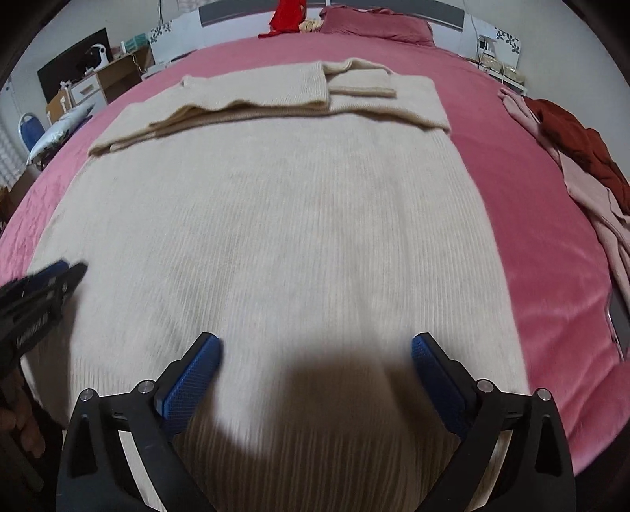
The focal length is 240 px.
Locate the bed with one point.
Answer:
(543, 236)

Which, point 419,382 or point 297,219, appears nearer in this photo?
point 419,382

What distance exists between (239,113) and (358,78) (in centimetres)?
13.8

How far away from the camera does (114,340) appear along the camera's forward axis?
0.103m

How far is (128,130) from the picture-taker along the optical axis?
7.65 inches

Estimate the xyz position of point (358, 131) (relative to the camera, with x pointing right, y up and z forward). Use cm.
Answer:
(3.4, 11.0, 17.2)

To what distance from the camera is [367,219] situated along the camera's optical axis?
0.134 m

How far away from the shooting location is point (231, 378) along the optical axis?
0.320 ft

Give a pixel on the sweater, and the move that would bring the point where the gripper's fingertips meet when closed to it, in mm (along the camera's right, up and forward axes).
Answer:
(284, 220), offset (-19, 64, 6)

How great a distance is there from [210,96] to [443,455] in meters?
0.344

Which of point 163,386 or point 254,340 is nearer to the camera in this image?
point 163,386

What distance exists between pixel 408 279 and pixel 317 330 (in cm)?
5.2

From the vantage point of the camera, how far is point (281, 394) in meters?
0.094

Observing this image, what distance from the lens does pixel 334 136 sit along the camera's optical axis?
170 millimetres

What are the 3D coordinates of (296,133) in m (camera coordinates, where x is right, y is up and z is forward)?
(-0.016, 0.108, 0.173)

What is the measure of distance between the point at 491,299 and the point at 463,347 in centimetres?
3.5

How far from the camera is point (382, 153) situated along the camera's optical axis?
16.0cm

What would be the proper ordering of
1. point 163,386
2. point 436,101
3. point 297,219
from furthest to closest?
point 436,101, point 297,219, point 163,386

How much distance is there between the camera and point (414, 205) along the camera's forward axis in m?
0.137
